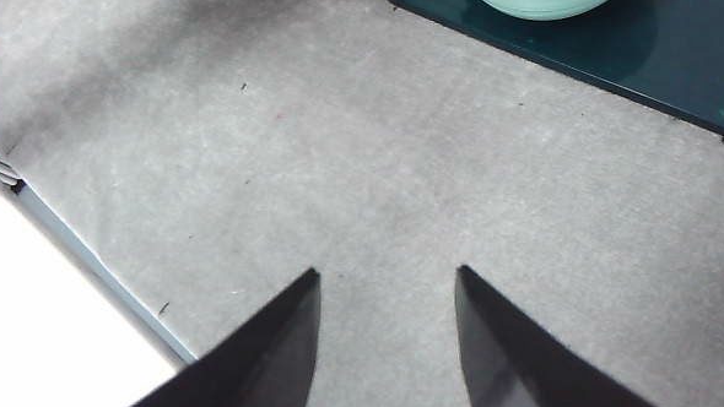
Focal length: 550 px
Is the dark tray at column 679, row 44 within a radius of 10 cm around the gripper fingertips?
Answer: no
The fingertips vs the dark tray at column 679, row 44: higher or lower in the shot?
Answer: lower
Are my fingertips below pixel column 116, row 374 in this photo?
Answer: no
